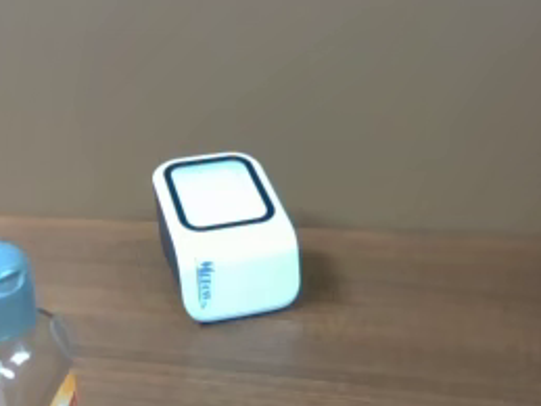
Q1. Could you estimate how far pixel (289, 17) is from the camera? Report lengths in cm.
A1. It's 56.7cm away.

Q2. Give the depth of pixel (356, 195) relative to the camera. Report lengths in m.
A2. About 0.620m from the camera.

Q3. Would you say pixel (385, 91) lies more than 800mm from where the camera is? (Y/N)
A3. N

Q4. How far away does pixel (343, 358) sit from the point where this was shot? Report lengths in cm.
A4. Around 44.6cm.

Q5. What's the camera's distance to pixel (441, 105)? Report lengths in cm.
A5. Estimated at 57.6cm.

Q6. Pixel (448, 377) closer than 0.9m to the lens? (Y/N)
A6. Y

